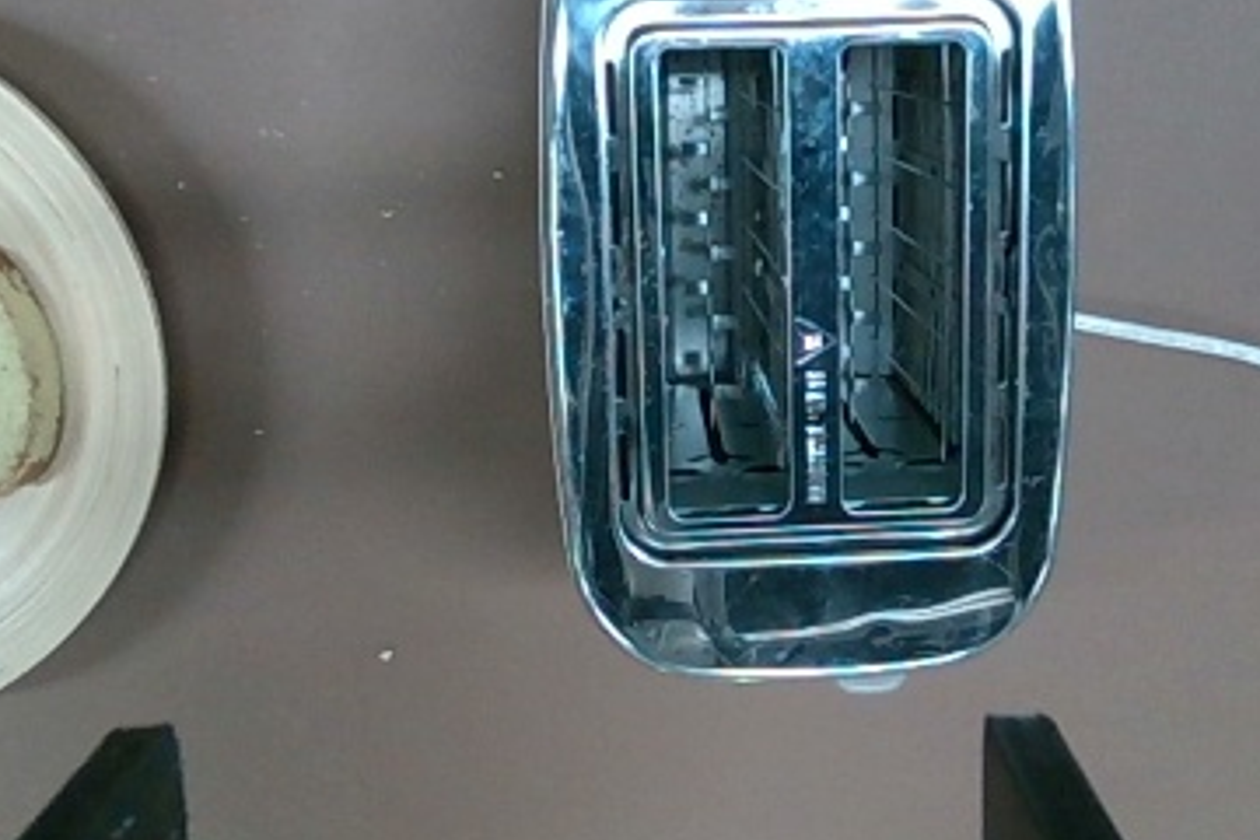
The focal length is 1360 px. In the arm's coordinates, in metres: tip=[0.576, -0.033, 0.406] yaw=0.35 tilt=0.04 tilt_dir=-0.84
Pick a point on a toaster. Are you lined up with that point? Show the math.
Toaster: pixel (813, 257)
Spot straight below the gripper: (616, 335)
Gap right in the picture: about 0.057 m
Gap up in the picture: about 0.023 m
Picture right, in the arm's axes = (cos(yaw), sin(yaw)) = (cos(0.35), sin(0.35)) = (0.939, 0.343)
Picture up, in the arm's axes = (-sin(yaw), cos(yaw)) = (-0.343, 0.939)
Move = gap right * picture right + gap up * picture up = 0.057 * (0.939, 0.343) + 0.023 * (-0.343, 0.939) = (0.046, 0.041) m
New position = tip + move = (0.576, -0.033) + (0.046, 0.041) = (0.622, 0.008) m
Length of the move = sqrt(0.046^2 + 0.041^2) = 0.062 m
Lined up (within 0.02 m)? 0.062 >= 0.02, so no
